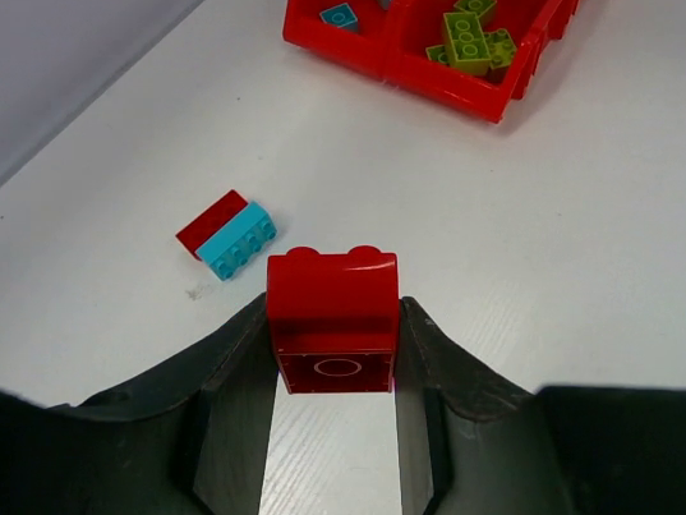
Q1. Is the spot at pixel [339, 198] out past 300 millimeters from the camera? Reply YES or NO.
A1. YES

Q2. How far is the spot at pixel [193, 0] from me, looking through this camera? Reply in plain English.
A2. The spot at pixel [193, 0] appears at a camera distance of 60.4 centimeters.

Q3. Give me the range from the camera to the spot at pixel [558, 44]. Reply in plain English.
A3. The z-distance from the camera to the spot at pixel [558, 44] is 48.3 centimeters.

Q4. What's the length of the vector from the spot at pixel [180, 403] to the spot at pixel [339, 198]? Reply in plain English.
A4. The 3D distance between the spot at pixel [180, 403] and the spot at pixel [339, 198] comes to 37.5 centimeters.

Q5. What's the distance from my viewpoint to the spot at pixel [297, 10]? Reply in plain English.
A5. Measured from the camera, the spot at pixel [297, 10] is 48.5 centimeters away.

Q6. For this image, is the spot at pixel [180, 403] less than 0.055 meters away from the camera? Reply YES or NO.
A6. NO

